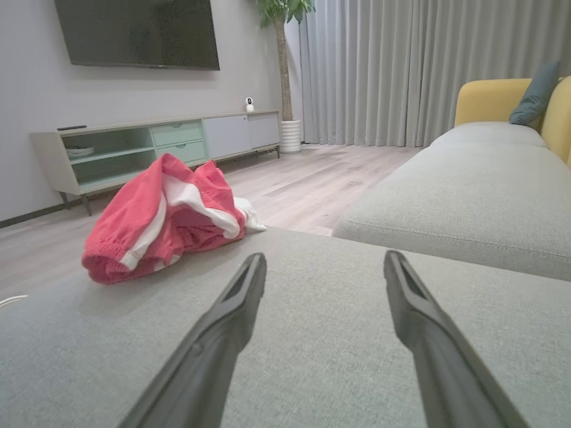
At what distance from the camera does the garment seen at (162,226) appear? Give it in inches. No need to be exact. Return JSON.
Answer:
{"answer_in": 15}
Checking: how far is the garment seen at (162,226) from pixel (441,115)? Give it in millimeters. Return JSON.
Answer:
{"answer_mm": 3688}
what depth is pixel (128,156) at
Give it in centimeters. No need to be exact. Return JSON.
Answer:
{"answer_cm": 222}
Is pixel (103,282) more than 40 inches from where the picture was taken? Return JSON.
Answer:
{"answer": false}
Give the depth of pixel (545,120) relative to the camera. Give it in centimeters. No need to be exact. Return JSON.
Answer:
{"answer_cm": 169}
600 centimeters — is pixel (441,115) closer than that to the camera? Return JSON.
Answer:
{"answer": true}
